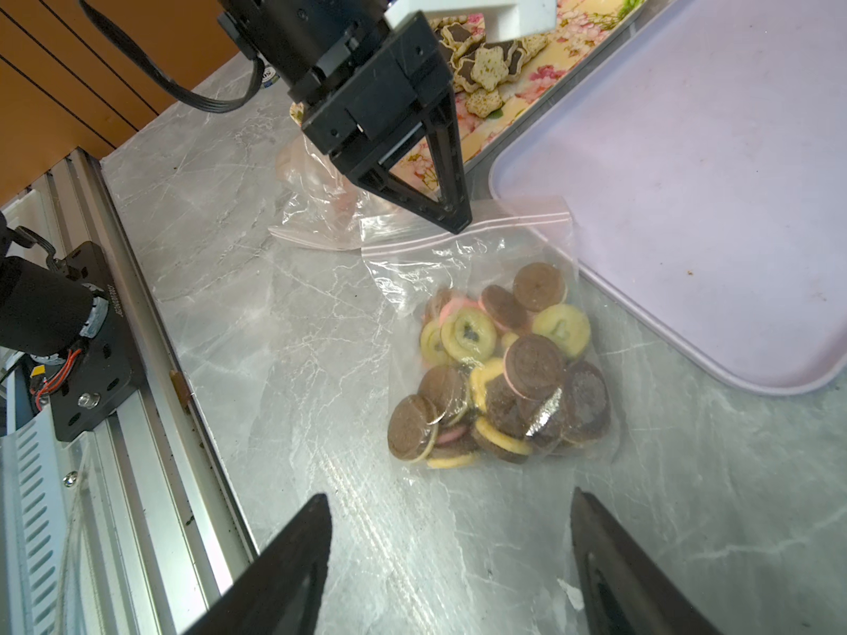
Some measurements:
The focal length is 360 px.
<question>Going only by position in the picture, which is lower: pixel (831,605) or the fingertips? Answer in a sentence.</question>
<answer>In the picture, pixel (831,605) appears lower than the fingertips.</answer>
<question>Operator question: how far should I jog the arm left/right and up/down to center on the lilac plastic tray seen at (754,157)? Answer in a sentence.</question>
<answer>Aiming the tool tip at the lilac plastic tray without moving forward requires 19.4 centimetres to the right and 6.7 centimetres up.</answer>
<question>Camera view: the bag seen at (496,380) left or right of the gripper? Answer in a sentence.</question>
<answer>Measured against the claw, the bag seen at (496,380) lies right.</answer>
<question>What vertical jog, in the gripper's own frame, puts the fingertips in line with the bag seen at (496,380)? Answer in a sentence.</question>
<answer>The TCP, moving up or down in the gripper frame to center on the bag seen at (496,380), needs to go 2.6 centimetres down.</answer>
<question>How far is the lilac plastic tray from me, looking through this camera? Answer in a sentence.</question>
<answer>The depth of the lilac plastic tray is 23.0 centimetres.</answer>
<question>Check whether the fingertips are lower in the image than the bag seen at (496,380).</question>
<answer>Yes.</answer>
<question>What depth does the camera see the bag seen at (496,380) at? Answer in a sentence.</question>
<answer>The bag seen at (496,380) lies at roughly 18.7 centimetres from the camera.</answer>
